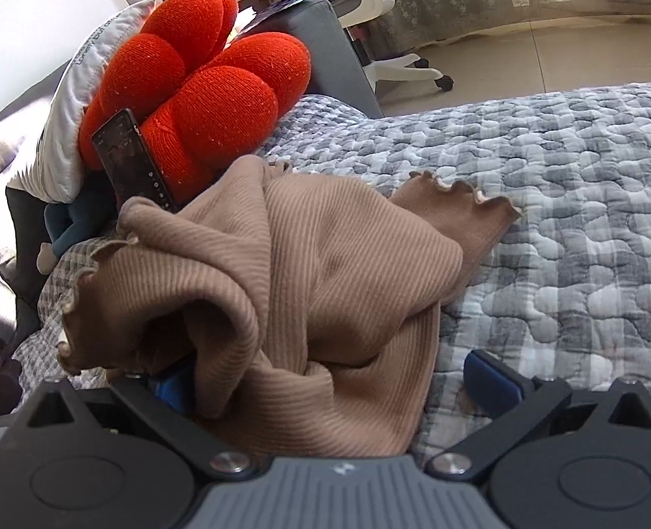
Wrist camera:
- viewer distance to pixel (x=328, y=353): 126 millimetres.
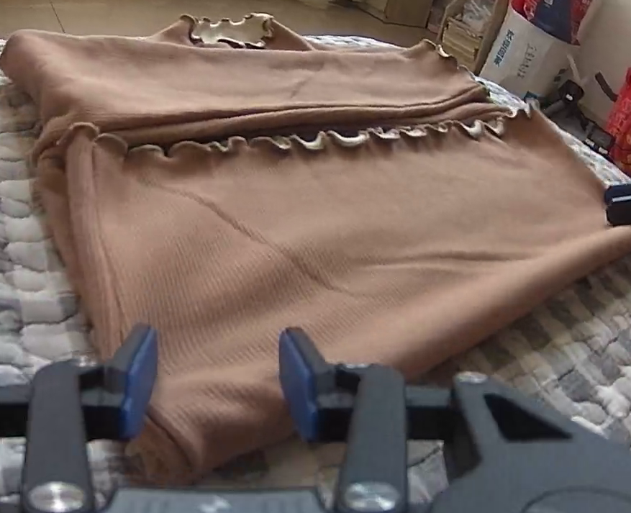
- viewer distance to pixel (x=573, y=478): 65 millimetres.
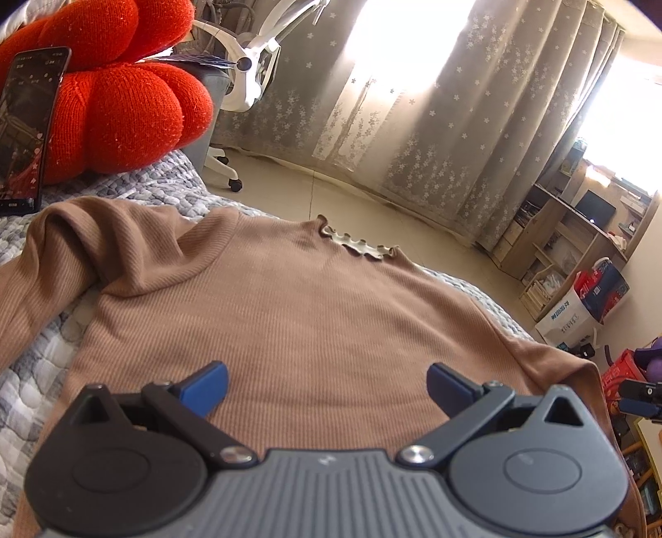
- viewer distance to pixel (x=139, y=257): 160 millimetres.
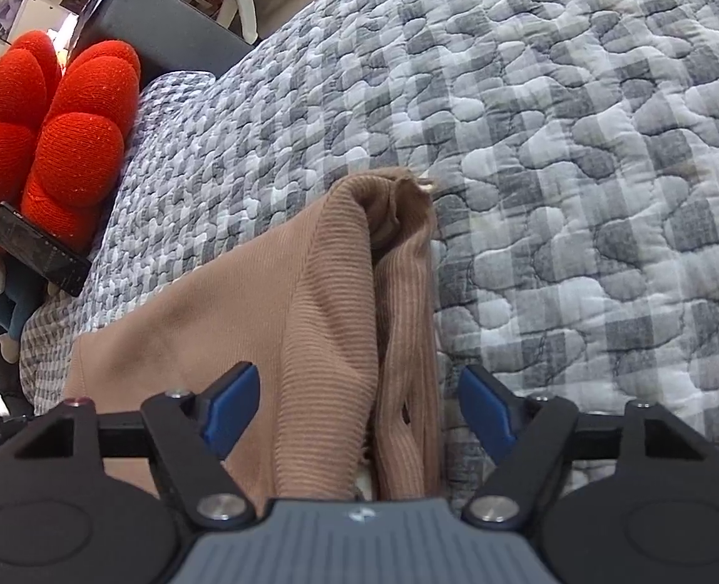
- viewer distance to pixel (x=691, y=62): 134 millimetres.
